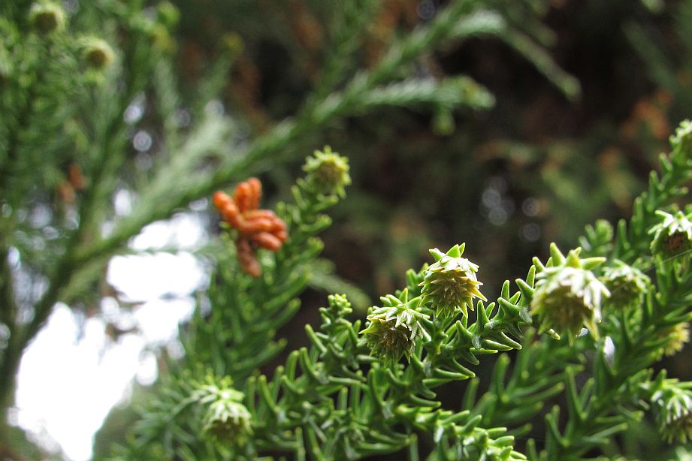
Q: How big is the brown pollen cone at (251, 224) along its longest side?
A: 2.2 cm
Q: i wonder if the immature green cone at (568, 294) is wider than 3 cm
Return a boolean.
A: false
Q: Where along the depth axis is the brown pollen cone at (251, 224), counting from the camera?
A: 23.0 cm
Q: What's the range from the camera to the immature green cone at (568, 294)?
A: 15.5 cm
